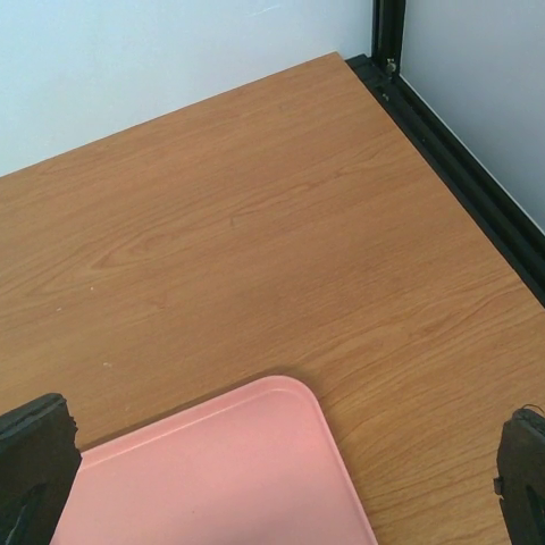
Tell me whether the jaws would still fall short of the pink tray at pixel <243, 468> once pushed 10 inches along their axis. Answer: No.
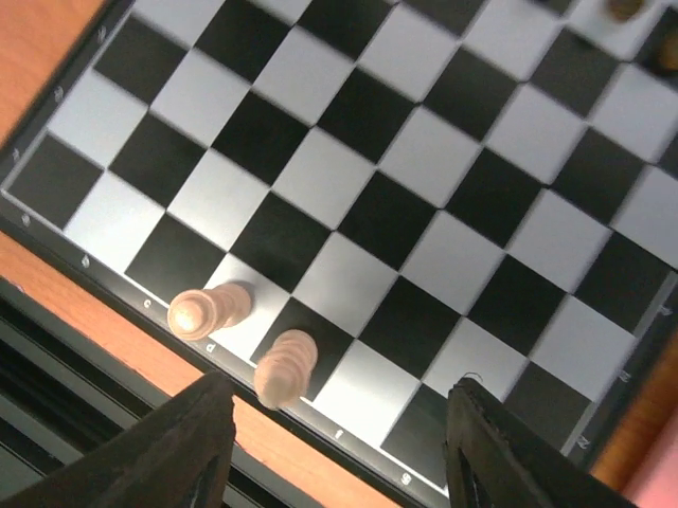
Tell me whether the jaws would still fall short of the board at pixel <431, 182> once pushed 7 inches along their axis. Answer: No.
